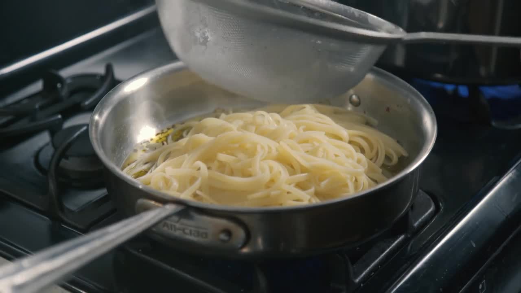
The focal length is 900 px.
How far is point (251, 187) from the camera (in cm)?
68.2
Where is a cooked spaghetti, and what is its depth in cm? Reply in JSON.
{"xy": [268, 157], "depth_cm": 71.7}
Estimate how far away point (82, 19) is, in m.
0.995
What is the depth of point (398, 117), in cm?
78.1
